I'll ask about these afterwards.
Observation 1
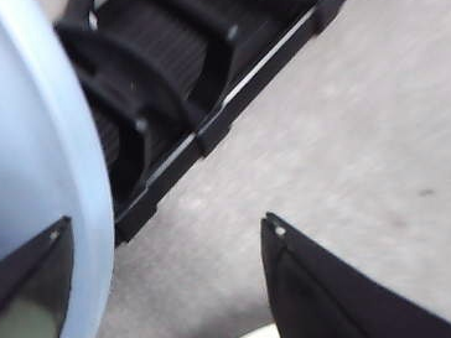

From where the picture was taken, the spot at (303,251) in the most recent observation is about 102 mm away.
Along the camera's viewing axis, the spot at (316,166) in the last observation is 316 mm out.
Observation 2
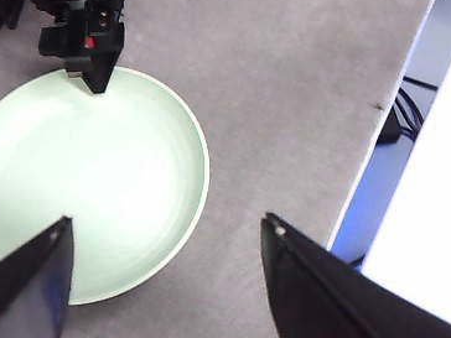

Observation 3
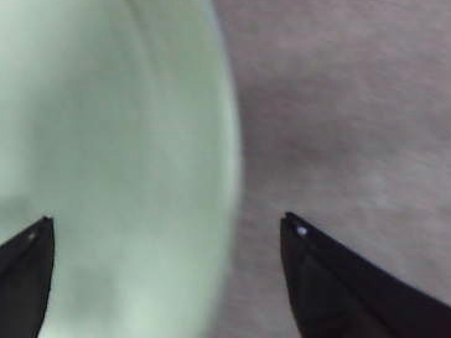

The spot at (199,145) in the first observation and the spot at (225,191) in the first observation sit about 28 mm from each other.
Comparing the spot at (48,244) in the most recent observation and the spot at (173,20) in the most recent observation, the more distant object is the spot at (173,20) in the most recent observation.
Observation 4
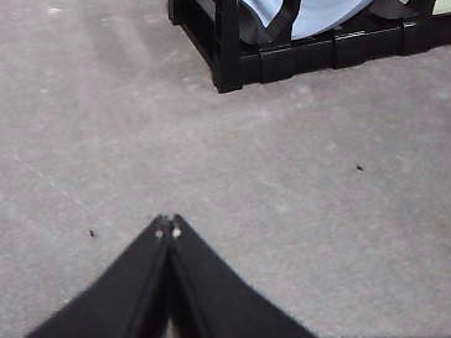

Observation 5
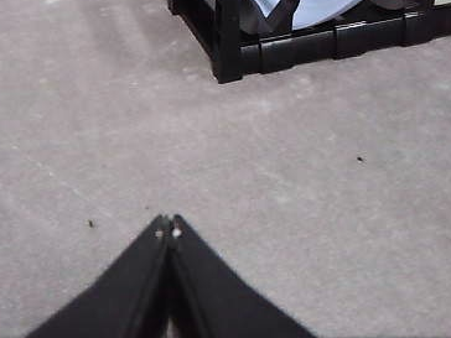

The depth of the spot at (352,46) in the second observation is 499 mm.
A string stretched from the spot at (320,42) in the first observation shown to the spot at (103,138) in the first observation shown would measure 157 mm.
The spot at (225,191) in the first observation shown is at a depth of 306 mm.
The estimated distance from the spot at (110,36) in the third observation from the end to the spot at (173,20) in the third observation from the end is 21 mm.
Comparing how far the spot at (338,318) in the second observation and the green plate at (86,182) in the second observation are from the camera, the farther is the green plate at (86,182) in the second observation.
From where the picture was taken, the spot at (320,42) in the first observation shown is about 352 mm away.
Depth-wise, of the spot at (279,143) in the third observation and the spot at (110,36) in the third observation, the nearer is the spot at (110,36) in the third observation.
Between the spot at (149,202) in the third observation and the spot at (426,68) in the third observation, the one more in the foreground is the spot at (149,202) in the third observation.
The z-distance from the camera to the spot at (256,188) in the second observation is 446 mm.
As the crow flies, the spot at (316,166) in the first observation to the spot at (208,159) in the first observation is 59 mm.
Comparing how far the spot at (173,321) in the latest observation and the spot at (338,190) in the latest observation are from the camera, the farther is the spot at (338,190) in the latest observation.
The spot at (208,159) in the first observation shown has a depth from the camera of 313 mm.
